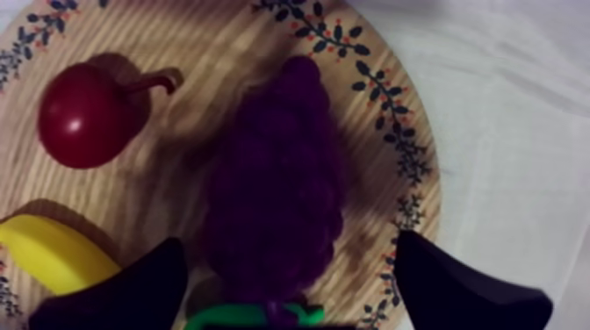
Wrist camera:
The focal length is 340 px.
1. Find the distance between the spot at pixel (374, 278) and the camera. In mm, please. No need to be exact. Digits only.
200
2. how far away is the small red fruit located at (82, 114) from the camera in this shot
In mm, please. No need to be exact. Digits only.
114
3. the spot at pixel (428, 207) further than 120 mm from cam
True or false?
true
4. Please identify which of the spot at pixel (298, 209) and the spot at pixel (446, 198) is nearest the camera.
spot at pixel (298, 209)
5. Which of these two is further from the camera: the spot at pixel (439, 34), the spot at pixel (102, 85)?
spot at pixel (439, 34)
